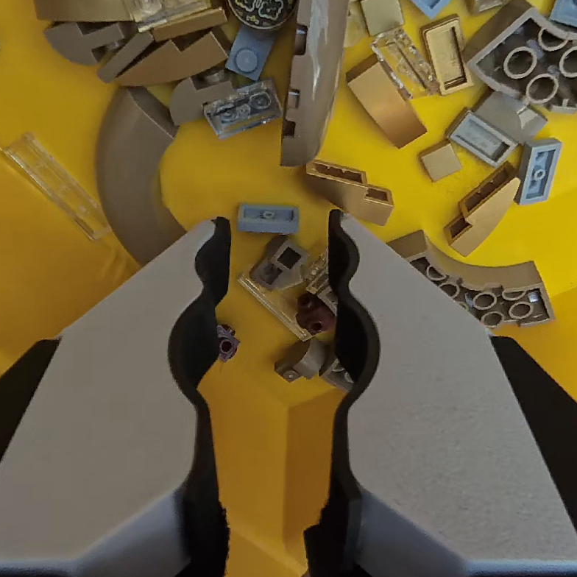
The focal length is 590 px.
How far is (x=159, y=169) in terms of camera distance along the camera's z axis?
0.15 m

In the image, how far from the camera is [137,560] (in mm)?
69

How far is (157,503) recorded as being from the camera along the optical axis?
0.07 m

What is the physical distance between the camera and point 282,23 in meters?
0.12

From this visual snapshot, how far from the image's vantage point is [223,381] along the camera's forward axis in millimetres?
188

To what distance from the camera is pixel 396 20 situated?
0.404ft

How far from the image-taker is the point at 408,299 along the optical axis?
0.340ft
